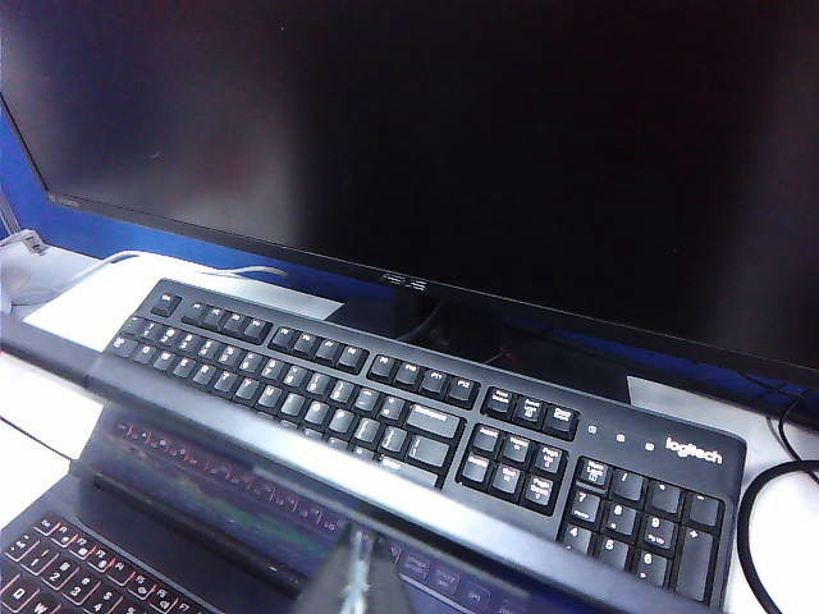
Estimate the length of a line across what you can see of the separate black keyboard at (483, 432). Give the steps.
Real size ~ 44.1 cm
Endpoints: (141, 306), (733, 524)
Apparent size = sqrt((733 - 141)**2 + (524 - 306)**2) = 631 px
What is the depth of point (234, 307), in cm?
45.7
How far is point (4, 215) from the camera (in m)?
0.818
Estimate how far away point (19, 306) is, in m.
0.696
